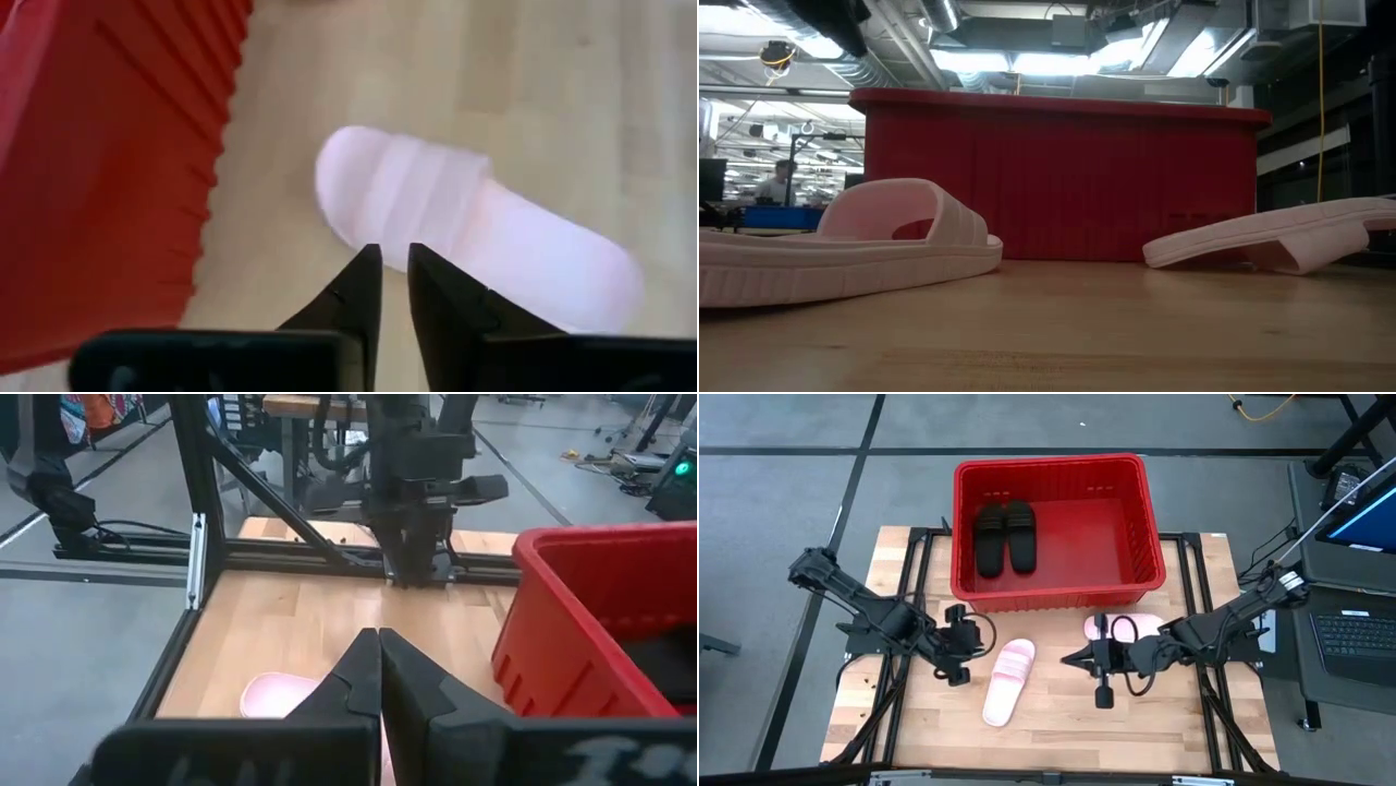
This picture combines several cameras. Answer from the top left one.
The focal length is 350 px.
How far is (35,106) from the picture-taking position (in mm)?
130

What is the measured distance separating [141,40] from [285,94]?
0.16 metres

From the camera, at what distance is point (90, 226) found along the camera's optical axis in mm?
173

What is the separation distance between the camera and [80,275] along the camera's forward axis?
17.4cm

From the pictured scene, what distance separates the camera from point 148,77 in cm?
20.0

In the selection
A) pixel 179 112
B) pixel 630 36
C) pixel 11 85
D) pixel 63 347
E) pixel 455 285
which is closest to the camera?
pixel 455 285

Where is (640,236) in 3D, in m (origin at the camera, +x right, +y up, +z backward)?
(0.234, -0.030, -0.283)

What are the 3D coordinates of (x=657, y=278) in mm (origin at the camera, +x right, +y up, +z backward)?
(239, -62, -273)

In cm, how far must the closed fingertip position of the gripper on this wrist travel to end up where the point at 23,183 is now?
13.9

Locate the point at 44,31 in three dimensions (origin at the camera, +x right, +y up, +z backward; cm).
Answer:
(-11.3, 6.2, -12.9)

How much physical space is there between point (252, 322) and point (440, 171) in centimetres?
18.7

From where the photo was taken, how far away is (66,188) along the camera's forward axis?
0.509 feet

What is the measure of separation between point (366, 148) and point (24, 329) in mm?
229

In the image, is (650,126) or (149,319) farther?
(650,126)

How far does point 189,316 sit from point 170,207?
0.10 meters

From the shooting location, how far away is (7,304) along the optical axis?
0.448 feet

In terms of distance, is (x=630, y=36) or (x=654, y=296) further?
(x=630, y=36)

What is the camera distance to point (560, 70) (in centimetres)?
33.0

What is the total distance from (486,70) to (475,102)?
36mm

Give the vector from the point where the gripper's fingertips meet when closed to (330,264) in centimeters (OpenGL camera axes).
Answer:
(-2.8, -3.5, -18.2)

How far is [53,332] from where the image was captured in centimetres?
16.5

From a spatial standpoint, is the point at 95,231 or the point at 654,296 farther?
the point at 654,296

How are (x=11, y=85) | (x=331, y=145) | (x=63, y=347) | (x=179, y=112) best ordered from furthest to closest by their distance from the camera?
(x=331, y=145)
(x=179, y=112)
(x=63, y=347)
(x=11, y=85)

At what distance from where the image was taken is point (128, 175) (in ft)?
0.65

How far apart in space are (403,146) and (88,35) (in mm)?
195

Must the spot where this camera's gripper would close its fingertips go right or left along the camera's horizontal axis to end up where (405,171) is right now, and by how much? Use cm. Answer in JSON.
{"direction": "right", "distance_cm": 2.9}

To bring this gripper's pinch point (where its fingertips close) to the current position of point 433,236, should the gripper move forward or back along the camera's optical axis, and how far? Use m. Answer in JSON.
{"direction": "forward", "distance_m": 0.122}
